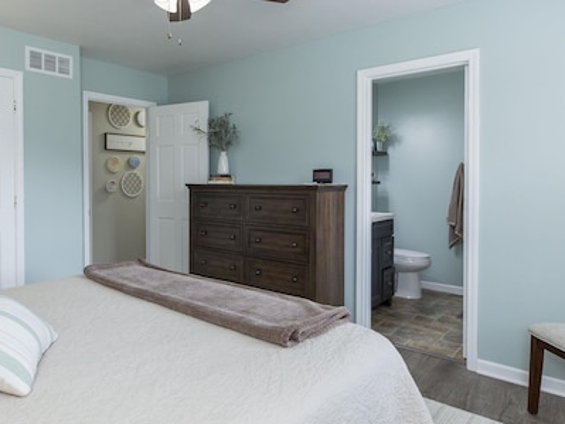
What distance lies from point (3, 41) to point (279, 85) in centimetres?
237

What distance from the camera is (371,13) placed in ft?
10.2

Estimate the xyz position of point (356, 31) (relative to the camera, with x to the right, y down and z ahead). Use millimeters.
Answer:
(579, -1456, 3418)

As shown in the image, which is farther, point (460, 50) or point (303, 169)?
point (303, 169)

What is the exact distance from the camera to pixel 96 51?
376cm

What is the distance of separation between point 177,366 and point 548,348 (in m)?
2.10

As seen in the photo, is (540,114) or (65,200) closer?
(540,114)

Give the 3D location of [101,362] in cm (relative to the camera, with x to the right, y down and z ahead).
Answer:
(-60, 49, 135)

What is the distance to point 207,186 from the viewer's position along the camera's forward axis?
3.76m

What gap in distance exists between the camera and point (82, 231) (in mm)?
3862

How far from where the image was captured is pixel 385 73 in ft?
10.9

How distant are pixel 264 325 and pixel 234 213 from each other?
2.08 meters

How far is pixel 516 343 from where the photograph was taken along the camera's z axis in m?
2.98

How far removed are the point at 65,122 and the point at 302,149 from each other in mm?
2167

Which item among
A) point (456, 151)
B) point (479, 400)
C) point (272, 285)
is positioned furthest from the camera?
point (456, 151)

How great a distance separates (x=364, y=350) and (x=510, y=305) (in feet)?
6.00

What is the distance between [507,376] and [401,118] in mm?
3167

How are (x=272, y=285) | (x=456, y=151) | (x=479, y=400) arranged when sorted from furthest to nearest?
(x=456, y=151) > (x=272, y=285) > (x=479, y=400)

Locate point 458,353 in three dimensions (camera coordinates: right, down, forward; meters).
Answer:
(1.28, 1.04, 3.38)

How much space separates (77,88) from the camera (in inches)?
144

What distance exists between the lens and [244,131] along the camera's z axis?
4133 mm

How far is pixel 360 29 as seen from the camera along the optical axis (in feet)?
11.1
